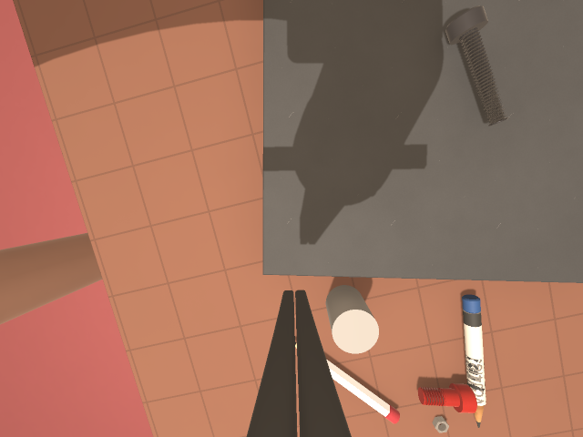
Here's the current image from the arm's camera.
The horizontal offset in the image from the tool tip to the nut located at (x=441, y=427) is 12.0 cm right.
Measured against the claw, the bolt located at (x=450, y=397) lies right.
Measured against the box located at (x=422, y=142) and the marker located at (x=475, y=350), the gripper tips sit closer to the box.
